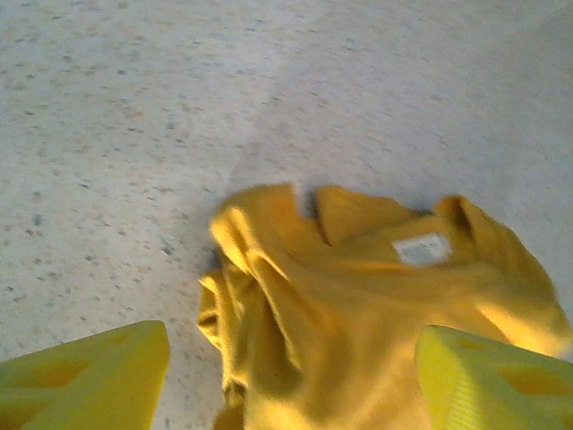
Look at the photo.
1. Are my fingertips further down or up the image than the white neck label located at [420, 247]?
down
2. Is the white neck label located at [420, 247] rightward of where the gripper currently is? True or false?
true
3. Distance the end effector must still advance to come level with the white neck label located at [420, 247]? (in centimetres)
around 11.7 centimetres
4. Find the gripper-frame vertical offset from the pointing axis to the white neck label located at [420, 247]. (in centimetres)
4.3 centimetres down
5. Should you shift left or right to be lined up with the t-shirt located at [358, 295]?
right
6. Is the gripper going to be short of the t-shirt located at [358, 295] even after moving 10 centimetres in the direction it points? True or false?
false
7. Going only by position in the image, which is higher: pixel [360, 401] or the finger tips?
the finger tips
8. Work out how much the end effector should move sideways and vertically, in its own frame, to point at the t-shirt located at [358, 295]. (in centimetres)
3.1 centimetres right / 3.5 centimetres down
